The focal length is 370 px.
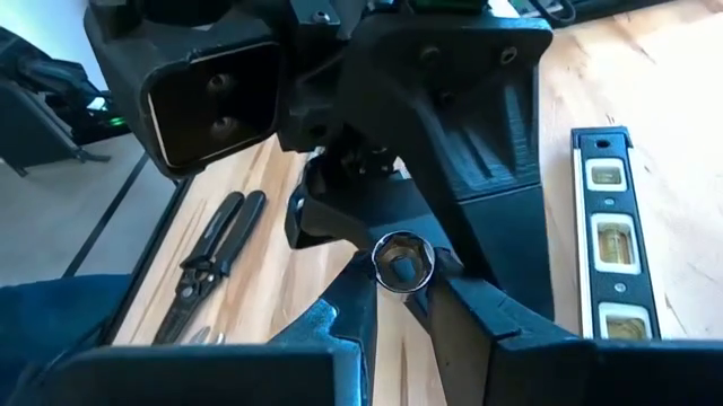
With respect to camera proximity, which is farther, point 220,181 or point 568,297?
point 220,181

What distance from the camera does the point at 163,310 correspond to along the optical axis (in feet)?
1.022

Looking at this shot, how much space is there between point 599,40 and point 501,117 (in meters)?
0.381

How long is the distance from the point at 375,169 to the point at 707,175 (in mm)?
254

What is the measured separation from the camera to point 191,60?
9.8cm

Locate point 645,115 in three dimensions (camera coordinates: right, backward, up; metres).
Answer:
(0.230, -0.301, 0.073)

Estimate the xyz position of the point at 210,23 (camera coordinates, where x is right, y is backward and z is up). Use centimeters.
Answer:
(-4.6, -10.6, 5.3)

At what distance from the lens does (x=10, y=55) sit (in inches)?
18.07

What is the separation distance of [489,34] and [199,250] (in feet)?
1.034

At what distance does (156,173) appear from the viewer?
75.53 inches

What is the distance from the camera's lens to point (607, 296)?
207mm

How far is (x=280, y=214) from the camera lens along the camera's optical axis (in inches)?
13.71

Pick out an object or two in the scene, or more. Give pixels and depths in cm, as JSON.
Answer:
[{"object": "small chrome socket", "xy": [403, 262], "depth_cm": 10.1}]

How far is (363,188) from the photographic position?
150 mm

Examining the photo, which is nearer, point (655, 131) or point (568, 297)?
point (568, 297)

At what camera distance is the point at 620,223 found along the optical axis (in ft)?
0.761

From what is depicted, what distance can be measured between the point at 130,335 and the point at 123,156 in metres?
2.267

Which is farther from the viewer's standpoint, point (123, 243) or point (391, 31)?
point (123, 243)
